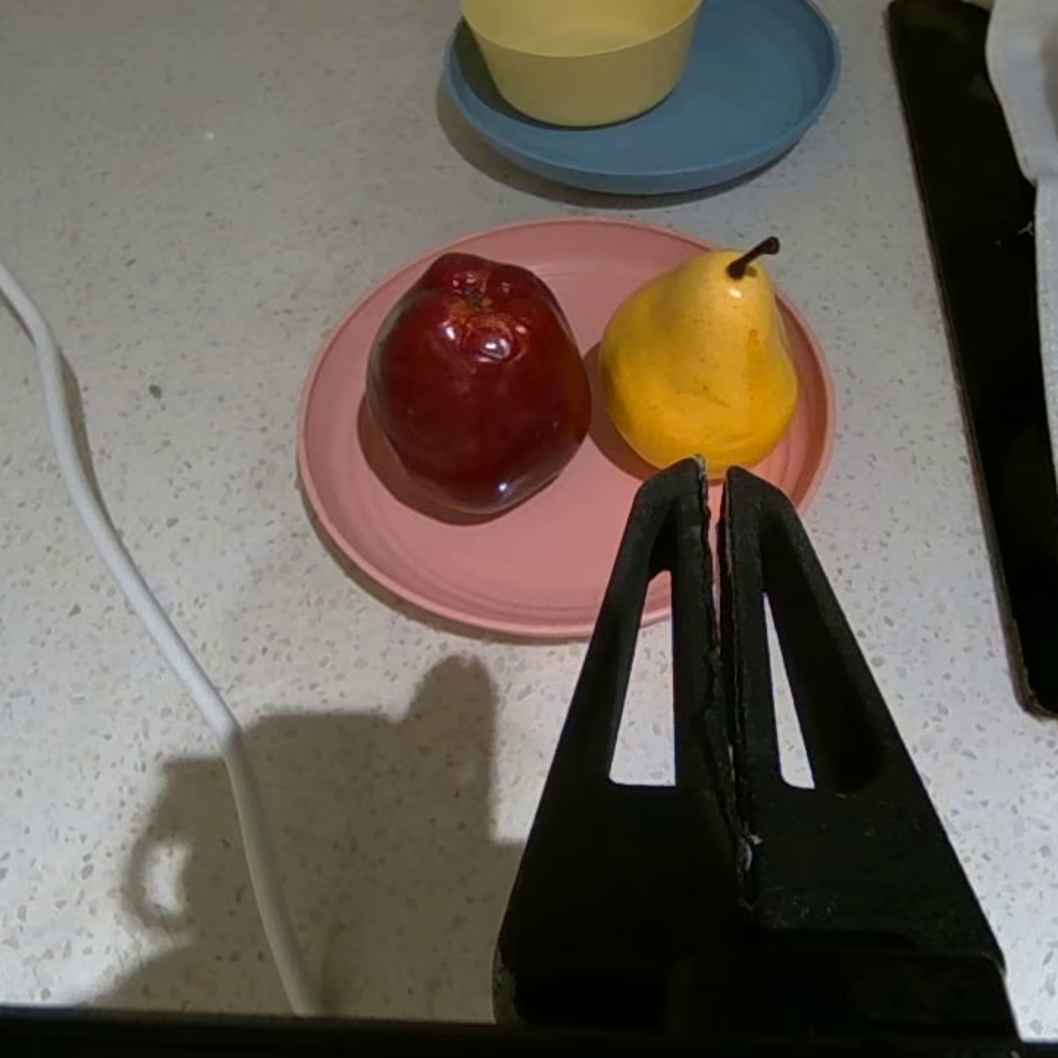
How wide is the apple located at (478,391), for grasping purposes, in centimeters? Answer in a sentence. The breadth of the apple located at (478,391) is about 7.0 centimeters.
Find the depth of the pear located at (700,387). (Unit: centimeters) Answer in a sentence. The camera sees the pear located at (700,387) at a depth of 32.4 centimeters.
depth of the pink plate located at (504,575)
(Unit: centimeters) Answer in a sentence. In this image, the depth of the pink plate located at (504,575) is roughly 35.1 centimeters.
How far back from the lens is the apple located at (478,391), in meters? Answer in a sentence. The distance between the lens and the apple located at (478,391) is 0.302 meters.
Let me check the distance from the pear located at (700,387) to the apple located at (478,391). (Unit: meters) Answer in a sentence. The pear located at (700,387) and the apple located at (478,391) sit about 0.075 meters from each other.
